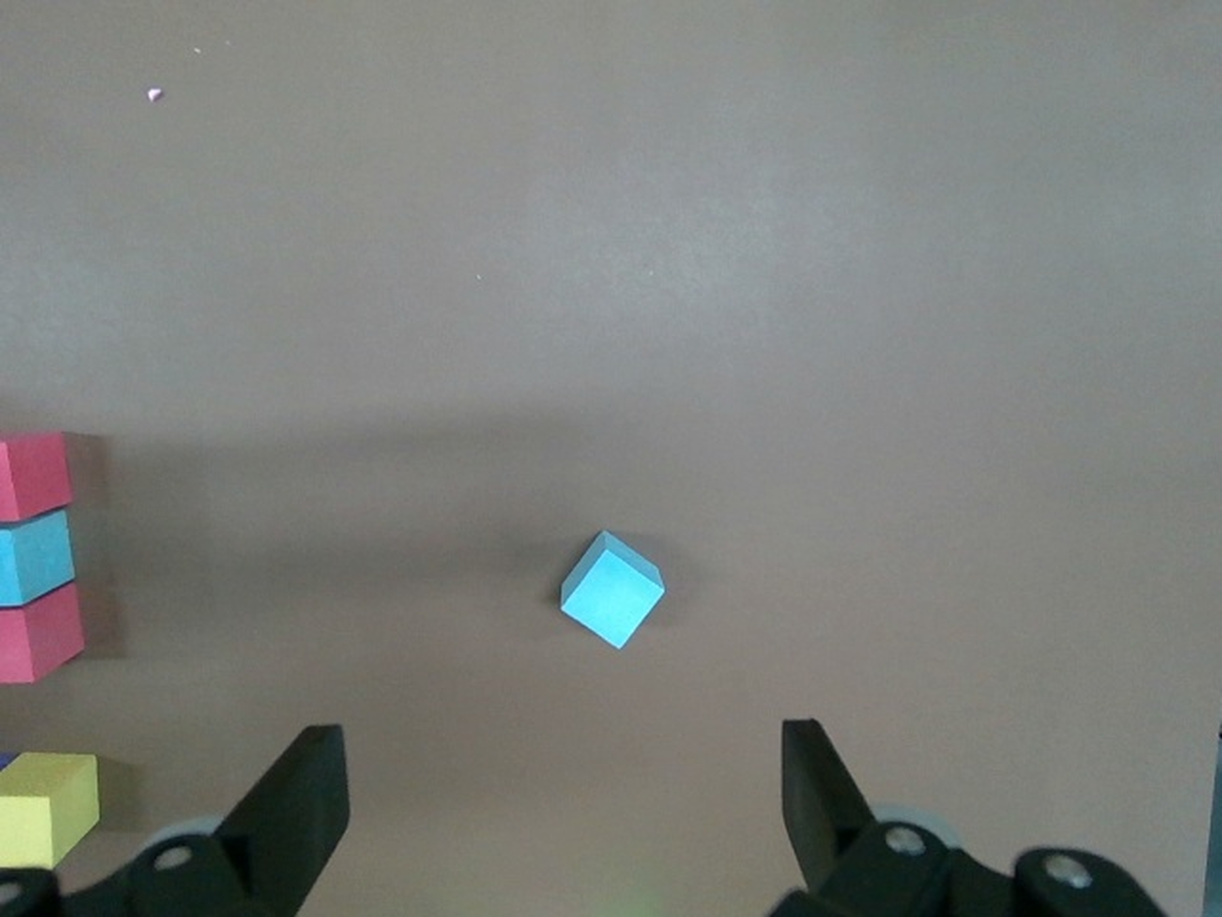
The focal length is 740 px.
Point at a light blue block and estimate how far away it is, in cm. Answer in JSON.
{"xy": [613, 587], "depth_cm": 57.5}
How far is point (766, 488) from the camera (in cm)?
62.7
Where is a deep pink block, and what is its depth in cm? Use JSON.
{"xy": [41, 631], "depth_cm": 56.9}
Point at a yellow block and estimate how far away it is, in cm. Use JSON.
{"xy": [48, 791], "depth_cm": 58.9}
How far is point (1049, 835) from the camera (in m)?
0.700
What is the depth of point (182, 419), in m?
0.593
